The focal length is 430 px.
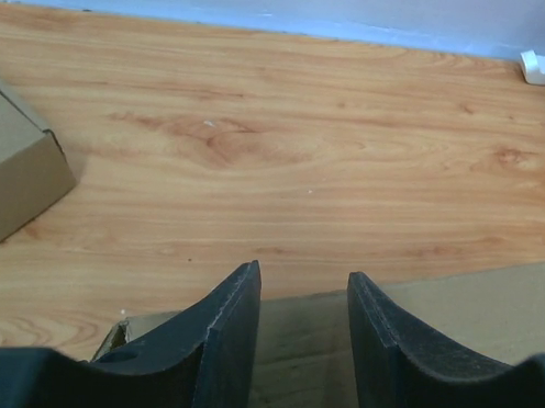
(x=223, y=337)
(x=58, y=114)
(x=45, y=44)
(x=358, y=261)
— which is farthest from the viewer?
(x=45, y=44)

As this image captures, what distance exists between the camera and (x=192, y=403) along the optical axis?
0.223 ft

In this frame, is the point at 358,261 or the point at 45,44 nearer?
the point at 358,261

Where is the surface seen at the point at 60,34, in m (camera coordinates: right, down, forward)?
(-0.202, -0.162, 0.431)

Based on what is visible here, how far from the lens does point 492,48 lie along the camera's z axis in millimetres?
527

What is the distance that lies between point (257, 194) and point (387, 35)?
0.902 feet

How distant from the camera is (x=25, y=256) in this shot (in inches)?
12.72

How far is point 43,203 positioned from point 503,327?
320 mm

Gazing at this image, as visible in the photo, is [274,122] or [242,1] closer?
[274,122]

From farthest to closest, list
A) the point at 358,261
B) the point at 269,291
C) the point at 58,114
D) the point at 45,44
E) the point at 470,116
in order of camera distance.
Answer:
the point at 470,116
the point at 45,44
the point at 58,114
the point at 358,261
the point at 269,291

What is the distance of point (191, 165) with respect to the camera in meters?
0.383

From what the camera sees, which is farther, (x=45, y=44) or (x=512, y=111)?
(x=512, y=111)

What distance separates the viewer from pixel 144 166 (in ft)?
1.231

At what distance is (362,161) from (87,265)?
0.256 m

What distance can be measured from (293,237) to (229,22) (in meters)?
0.264

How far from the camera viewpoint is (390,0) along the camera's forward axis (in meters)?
0.475

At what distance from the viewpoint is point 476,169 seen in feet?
1.417

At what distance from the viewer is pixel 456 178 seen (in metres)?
0.422

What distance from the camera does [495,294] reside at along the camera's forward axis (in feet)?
0.535

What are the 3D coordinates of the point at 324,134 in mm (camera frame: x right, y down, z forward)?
(52, -68, 423)

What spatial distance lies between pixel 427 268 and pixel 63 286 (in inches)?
11.50

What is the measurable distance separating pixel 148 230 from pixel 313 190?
0.477 ft

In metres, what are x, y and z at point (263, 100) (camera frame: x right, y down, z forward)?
(-0.009, -0.102, 0.432)
